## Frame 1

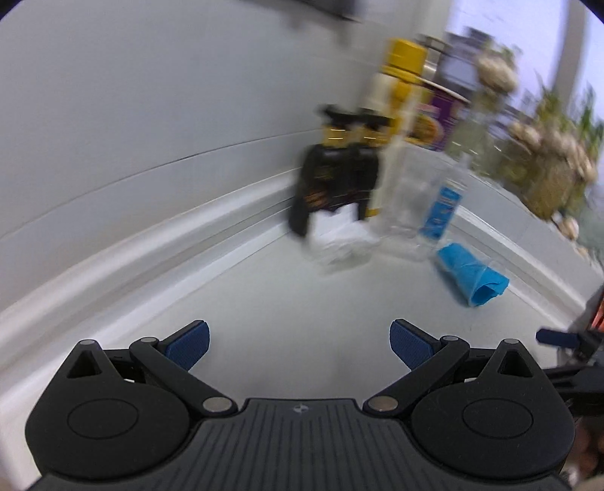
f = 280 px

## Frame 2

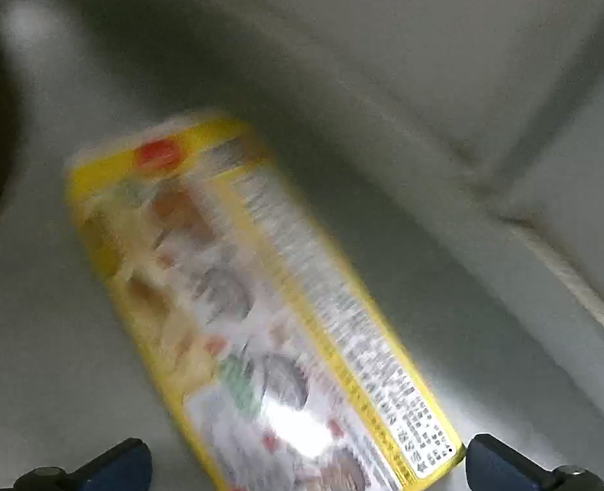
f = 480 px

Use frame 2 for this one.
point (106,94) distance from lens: 185 millimeters
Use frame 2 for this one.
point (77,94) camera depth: 183 millimeters
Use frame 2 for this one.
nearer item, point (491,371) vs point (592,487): point (592,487)
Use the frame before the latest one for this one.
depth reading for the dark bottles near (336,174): 278 millimeters
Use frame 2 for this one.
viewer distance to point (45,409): 127 millimeters
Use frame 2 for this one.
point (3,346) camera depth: 134 millimeters
